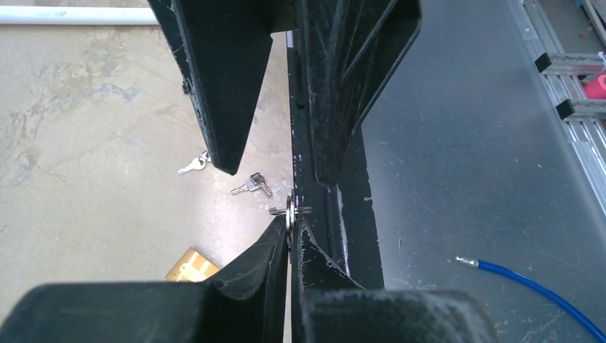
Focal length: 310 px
Depth of the spot at (186, 151) from the viewer? -> 44.3 cm
the depth at the spot at (88, 108)? -> 44.8 cm
Need depth of the spot at (466, 101) from the camera. -> 55.3 cm
What depth would a depth sensor at the camera report for the spot at (201, 248)? -> 39.4 cm
Could you estimate how far the spot at (77, 21) is from the camera? -> 48.9 cm
The spot at (386, 92) and the spot at (16, 174): which of them is farther from the lens? -> the spot at (386, 92)
distance the spot at (16, 174) and the spot at (77, 21) -> 26.4 cm
